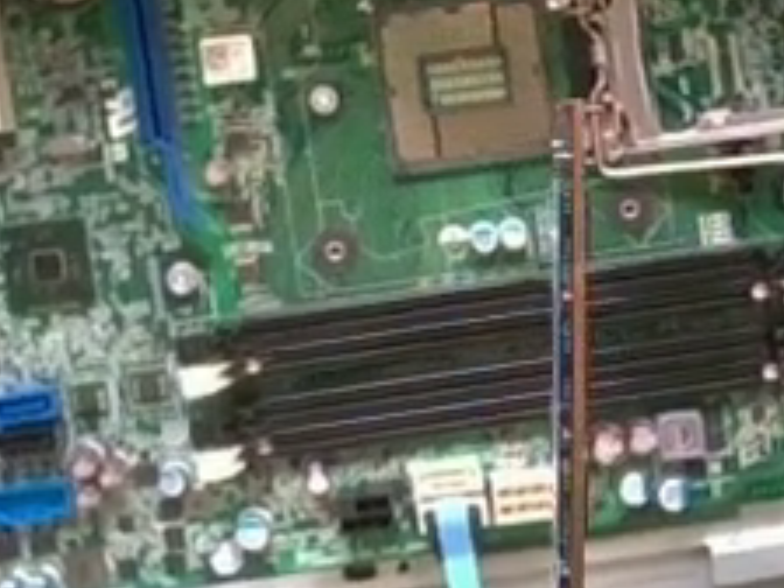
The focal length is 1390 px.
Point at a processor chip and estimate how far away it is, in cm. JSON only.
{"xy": [463, 68], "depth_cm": 34.5}
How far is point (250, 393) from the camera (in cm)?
34.3
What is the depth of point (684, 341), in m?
0.347
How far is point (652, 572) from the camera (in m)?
0.372
